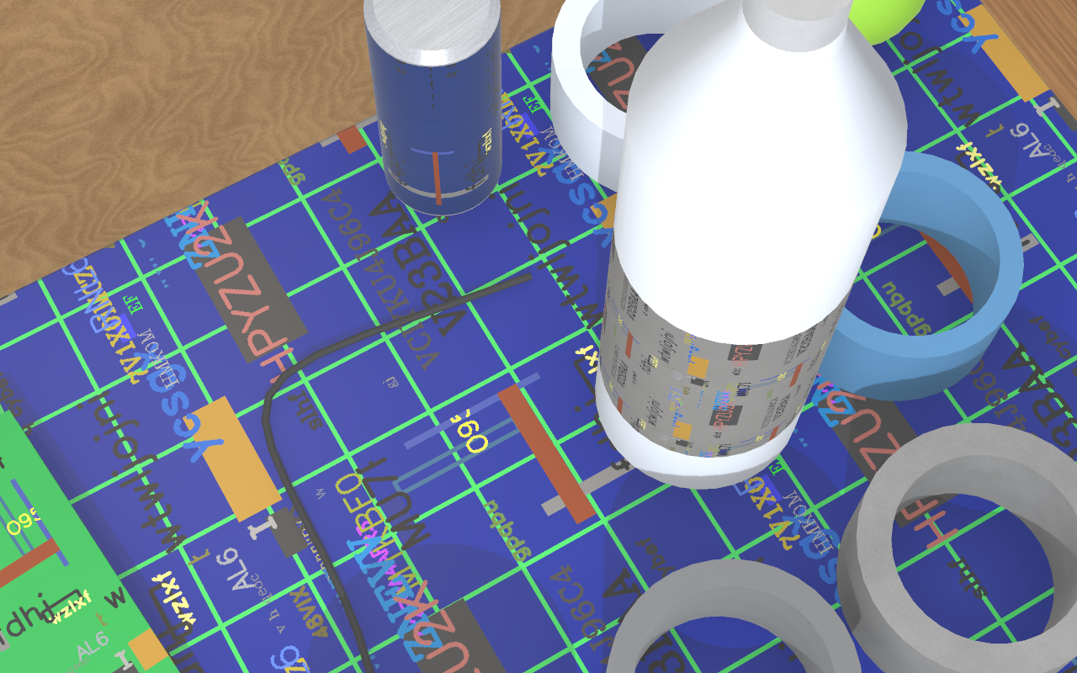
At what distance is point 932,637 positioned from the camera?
2.296 ft

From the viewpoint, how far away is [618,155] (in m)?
0.797

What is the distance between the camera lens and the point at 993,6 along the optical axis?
1833 mm

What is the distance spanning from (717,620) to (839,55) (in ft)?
0.980

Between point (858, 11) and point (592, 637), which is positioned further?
point (858, 11)

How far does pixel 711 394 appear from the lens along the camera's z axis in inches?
26.51

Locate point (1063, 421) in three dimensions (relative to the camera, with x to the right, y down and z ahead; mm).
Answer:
(224, 36, 787)

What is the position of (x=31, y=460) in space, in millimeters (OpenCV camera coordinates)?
(-208, 51, 757)

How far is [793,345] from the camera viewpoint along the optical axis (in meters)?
0.640

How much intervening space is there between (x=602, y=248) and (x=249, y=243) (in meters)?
0.156

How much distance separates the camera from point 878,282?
0.812m

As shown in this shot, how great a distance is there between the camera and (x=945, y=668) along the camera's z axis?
0.697 m

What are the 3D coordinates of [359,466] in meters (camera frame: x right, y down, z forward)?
(-0.075, 0.055, 0.774)

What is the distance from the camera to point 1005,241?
0.767m

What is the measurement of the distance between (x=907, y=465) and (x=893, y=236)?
134 mm

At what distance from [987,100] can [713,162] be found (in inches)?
13.55

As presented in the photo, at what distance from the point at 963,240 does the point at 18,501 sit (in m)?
0.415

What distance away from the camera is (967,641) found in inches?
27.53

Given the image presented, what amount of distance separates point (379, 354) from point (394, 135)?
0.096m

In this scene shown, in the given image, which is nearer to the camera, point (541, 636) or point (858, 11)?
point (541, 636)
